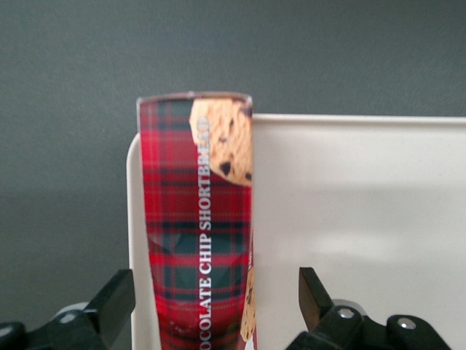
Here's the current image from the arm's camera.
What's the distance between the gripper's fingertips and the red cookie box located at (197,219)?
58 mm
